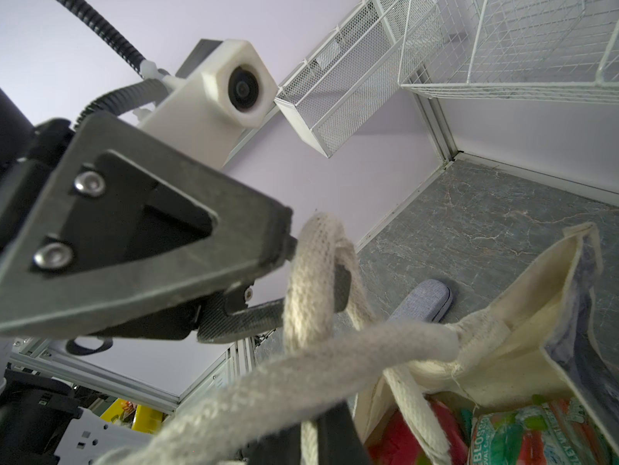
> Estimate, in the real 3D scene, the distance from the spot at pixel (x=62, y=267) to the spot at pixel (x=150, y=41). Answer in centimetres.
51.4 centimeters
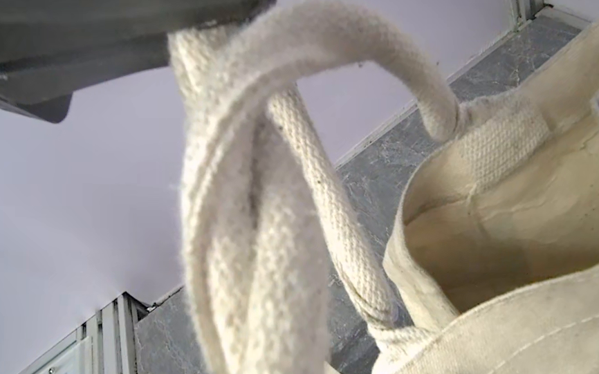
> Estimate, in the real 3D scene, the distance from the spot at pixel (x=175, y=65) to the spot at pixel (x=491, y=30). Answer in centimetres.
69.8 centimeters
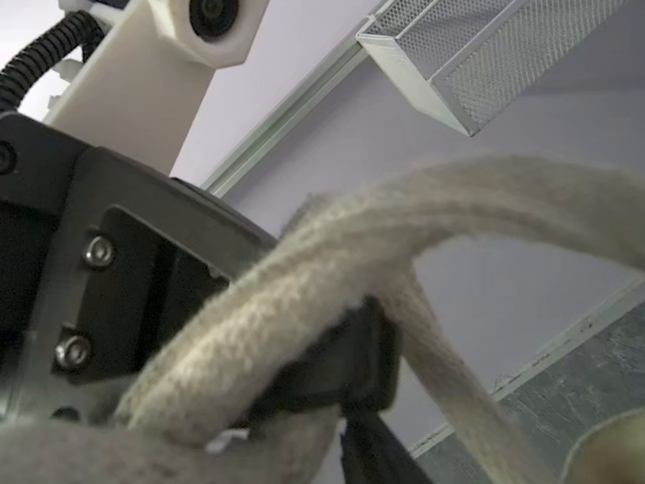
> Estimate, in the real 3D scene, the distance from the spot at pixel (x=172, y=344) to the spot at pixel (x=143, y=17). Answer in centimetres.
9.7 centimeters
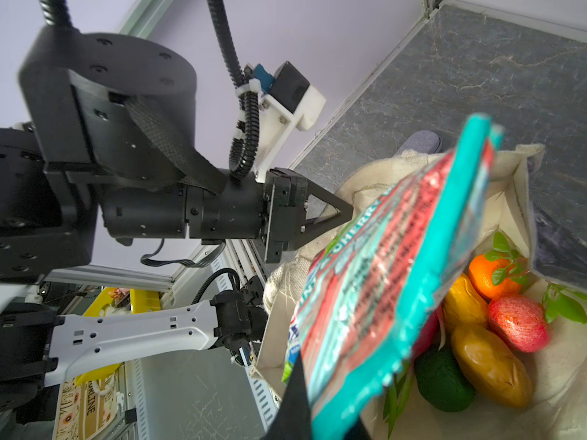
> Estimate, in the real 3D scene, the distance from the spot at pixel (x=47, y=343) to the spot at pixel (x=541, y=26). Answer in centimetres.
87.5 centimeters
